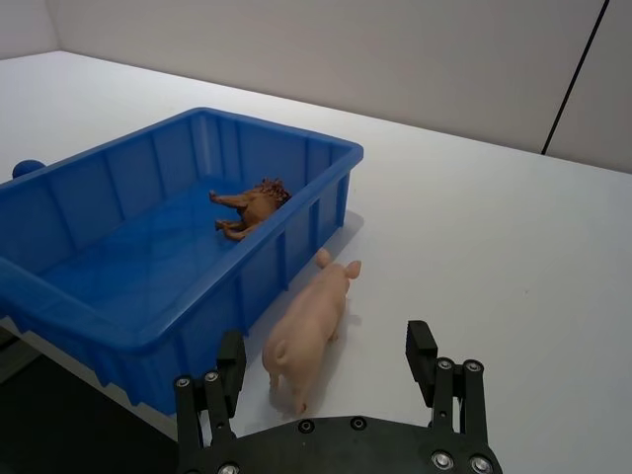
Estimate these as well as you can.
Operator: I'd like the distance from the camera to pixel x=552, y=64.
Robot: 458mm
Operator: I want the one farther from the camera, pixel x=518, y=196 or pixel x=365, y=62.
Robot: pixel x=365, y=62
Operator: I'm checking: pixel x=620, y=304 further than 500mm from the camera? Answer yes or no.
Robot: no
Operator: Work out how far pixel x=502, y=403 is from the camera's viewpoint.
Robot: 223mm
